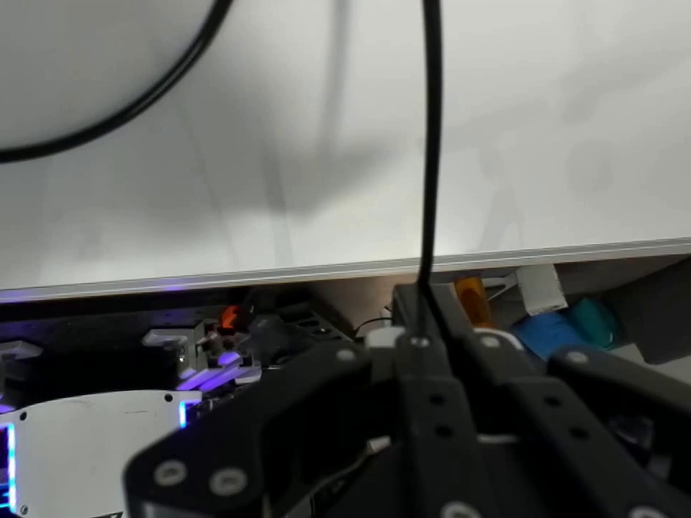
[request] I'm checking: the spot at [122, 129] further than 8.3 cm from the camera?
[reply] Yes.
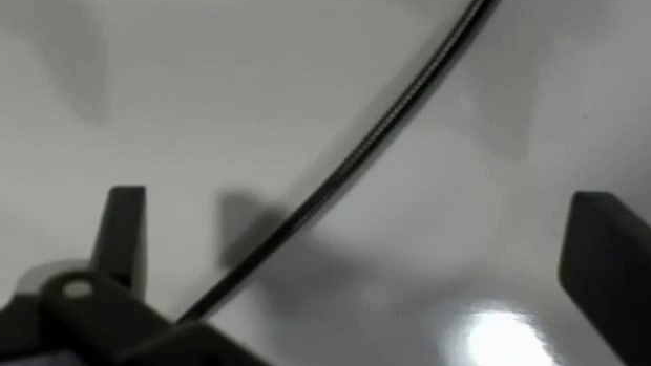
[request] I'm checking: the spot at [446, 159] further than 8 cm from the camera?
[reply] Yes.
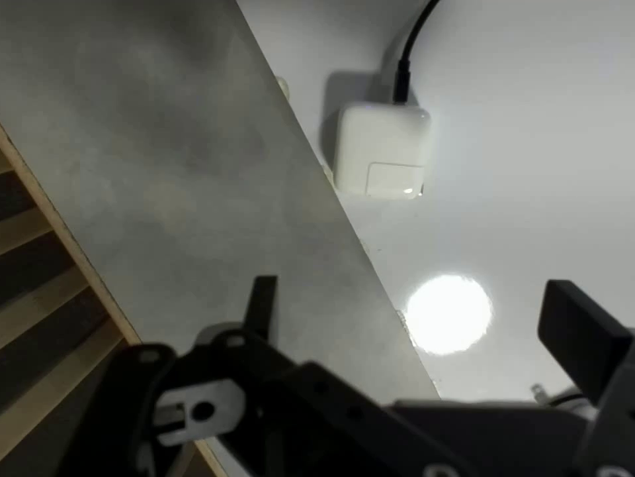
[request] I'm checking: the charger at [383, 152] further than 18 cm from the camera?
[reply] Yes.
